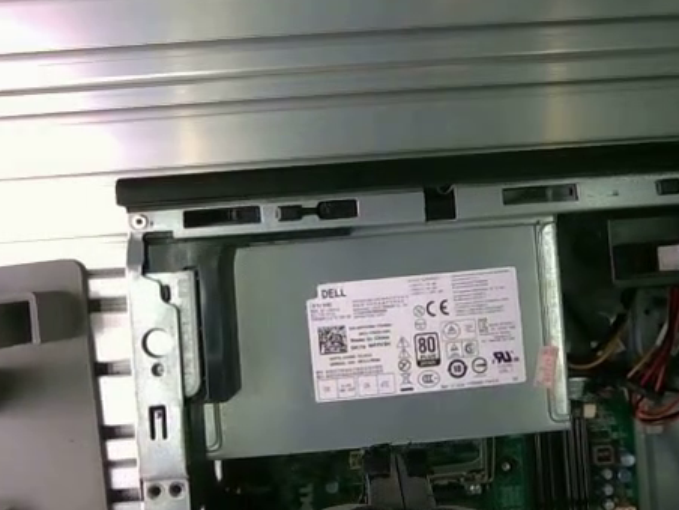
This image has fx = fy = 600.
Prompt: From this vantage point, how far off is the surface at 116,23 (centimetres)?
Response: Around 37.7 centimetres.

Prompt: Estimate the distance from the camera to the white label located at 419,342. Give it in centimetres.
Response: Around 21.5 centimetres.

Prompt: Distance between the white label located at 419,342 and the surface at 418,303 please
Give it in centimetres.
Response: Around 1.4 centimetres.

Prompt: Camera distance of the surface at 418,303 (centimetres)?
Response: Around 21.5 centimetres.

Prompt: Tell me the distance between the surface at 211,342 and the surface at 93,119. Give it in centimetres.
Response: Around 23.3 centimetres.

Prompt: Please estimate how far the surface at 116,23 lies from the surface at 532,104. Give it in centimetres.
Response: Around 26.8 centimetres.

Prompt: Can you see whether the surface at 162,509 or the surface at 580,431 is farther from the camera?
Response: The surface at 580,431.

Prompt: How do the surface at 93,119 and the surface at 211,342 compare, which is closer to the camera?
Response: The surface at 211,342.

